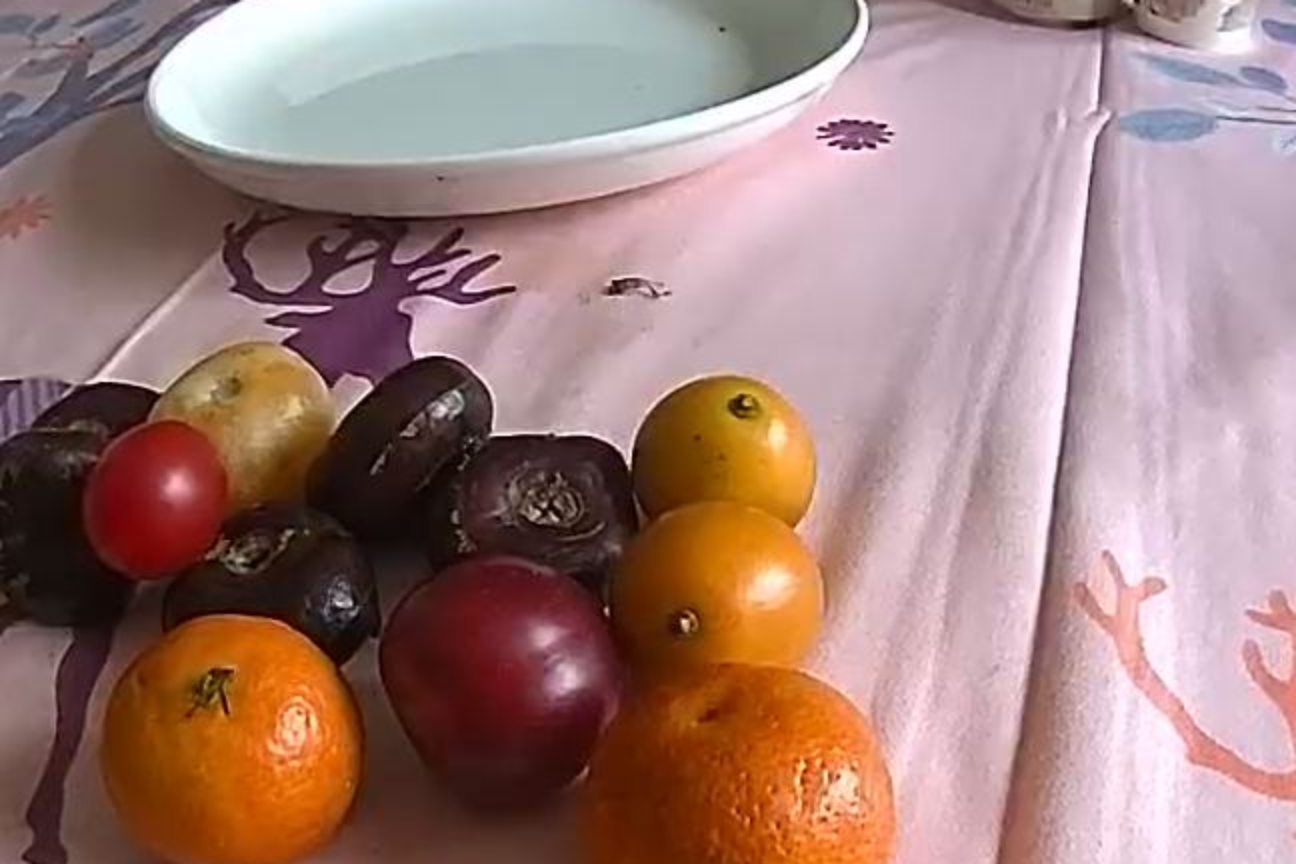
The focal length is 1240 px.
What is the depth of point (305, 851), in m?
0.196
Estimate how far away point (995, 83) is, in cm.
42.8
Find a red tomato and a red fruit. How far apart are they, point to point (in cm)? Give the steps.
Red tomato: at (157, 495), depth ≈ 22.6 cm
Red fruit: at (501, 657), depth ≈ 19.5 cm
Difference in the image plane ≈ 7.7 cm
Depth difference = 22.6 - 19.5 = 3.1 cm
Total distance = √(difference in the image plane² + depth difference²) = √(7.7² + 3.1²) = 8.3 cm
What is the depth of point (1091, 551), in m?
0.246
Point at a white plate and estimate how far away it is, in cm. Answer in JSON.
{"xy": [535, 61], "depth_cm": 44.9}
